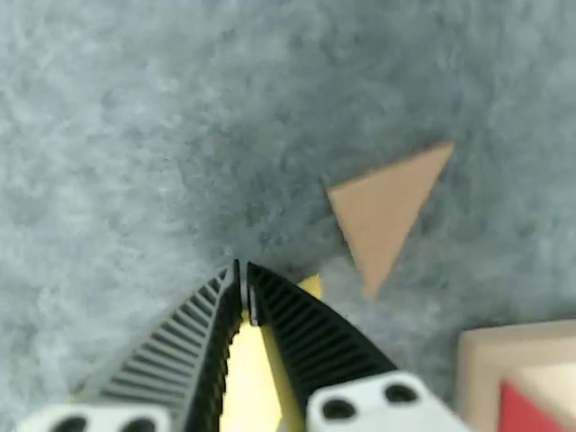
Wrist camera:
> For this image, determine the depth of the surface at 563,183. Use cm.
approx. 12.6 cm
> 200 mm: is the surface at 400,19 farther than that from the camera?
no
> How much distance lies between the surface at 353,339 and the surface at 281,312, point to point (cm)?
approx. 2.1 cm
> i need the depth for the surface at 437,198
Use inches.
approx. 5.0 in
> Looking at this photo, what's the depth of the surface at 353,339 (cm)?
approx. 9.2 cm
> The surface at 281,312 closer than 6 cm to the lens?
no
